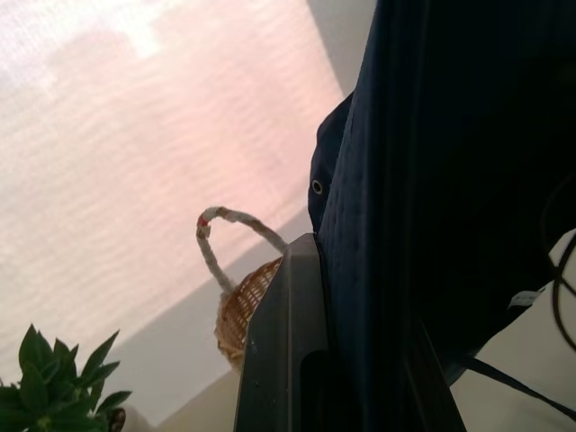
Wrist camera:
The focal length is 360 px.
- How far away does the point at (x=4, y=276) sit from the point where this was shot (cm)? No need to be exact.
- 56 cm.
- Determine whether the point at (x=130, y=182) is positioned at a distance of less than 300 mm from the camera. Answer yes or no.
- No.
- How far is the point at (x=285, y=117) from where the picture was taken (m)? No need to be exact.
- Maybe 0.73 m.
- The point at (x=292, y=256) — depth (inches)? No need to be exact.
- About 3 in from the camera.
